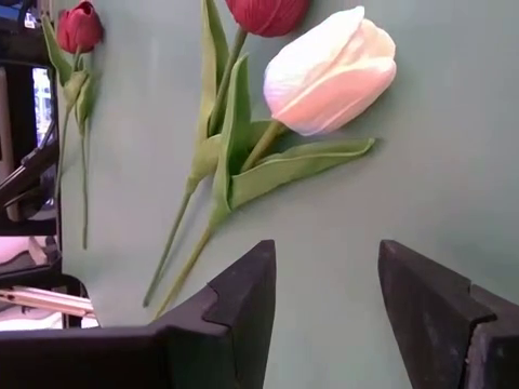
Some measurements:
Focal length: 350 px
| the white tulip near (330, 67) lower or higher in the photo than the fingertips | higher |
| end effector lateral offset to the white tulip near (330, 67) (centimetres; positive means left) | 0.2 |
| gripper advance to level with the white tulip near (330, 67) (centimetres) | 2.0 |
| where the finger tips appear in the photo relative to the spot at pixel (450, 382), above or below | above |
